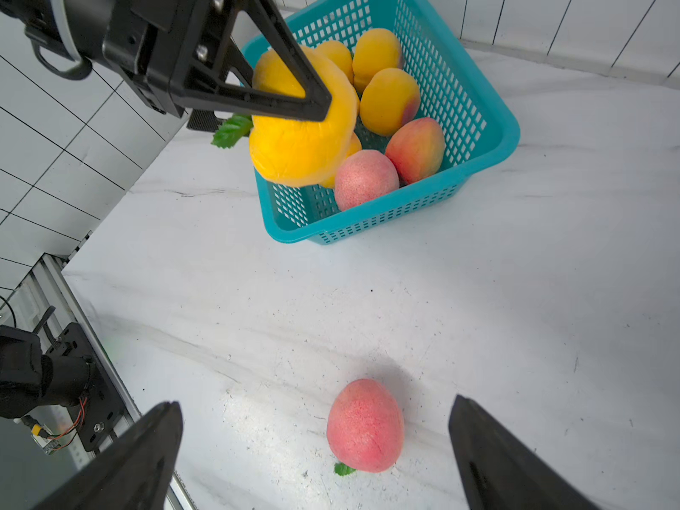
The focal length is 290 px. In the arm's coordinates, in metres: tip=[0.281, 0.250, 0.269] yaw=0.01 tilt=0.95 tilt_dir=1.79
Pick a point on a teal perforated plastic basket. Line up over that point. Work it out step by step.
Teal perforated plastic basket: at (463, 103)
Going straight down, the gripper lands at: (370, 411)
Error right in the picture ~ 0.128 m
Error up in the picture ~ 0.287 m
Picture right, in the arm's axes = (cos(yaw), sin(yaw)) = (cos(0.01), sin(0.01)) = (1.000, 0.010)
Picture up, in the arm's axes = (-sin(yaw), cos(yaw)) = (-0.010, 1.000)
Move = error right * picture right + error up * picture up = 0.128 * (1.000, 0.010) + 0.287 * (-0.010, 1.000) = (0.125, 0.288) m
Goal = tip + move = (0.281, 0.250) + (0.125, 0.288) = (0.406, 0.538) m
Length of the move = sqrt(0.125**2 + 0.288**2) = 0.314 m
Lined up before moving (within 0.02 m)? 0.314 >= 0.02, so no
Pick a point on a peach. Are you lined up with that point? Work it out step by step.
Peach: at (367, 177)
Going straight down, the gripper lands at: (370, 411)
Error right in the picture ~ 0.015 m
Error up in the picture ~ 0.219 m
Picture right, in the arm's axes = (cos(yaw), sin(yaw)) = (cos(0.01), sin(0.01)) = (1.000, 0.010)
Picture up, in the arm's axes = (-sin(yaw), cos(yaw)) = (-0.010, 1.000)
Move = error right * picture right + error up * picture up = 0.015 * (1.000, 0.010) + 0.219 * (-0.010, 1.000) = (0.013, 0.219) m
Goal = tip + move = (0.281, 0.250) + (0.013, 0.219) = (0.294, 0.469) m
Length of the move = sqrt(0.013**2 + 0.219**2) = 0.219 m
Lined up (within 0.02 m)? 0.219 >= 0.02, so no
